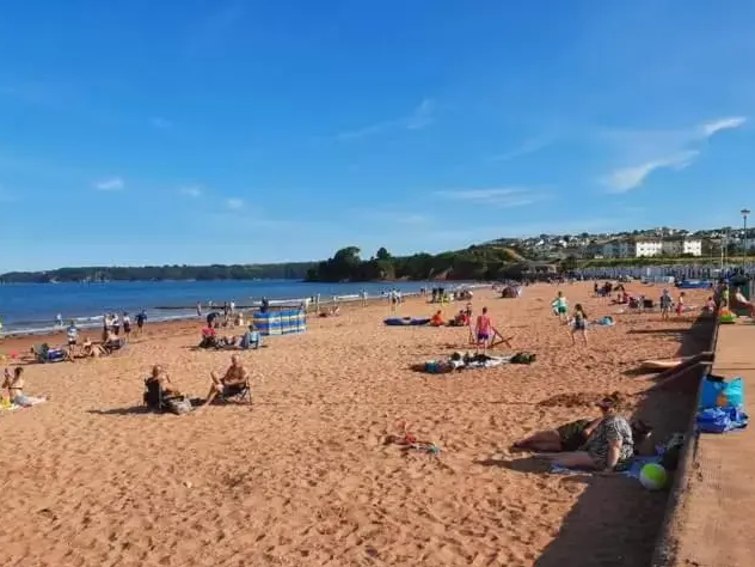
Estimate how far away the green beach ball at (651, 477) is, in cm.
604.7
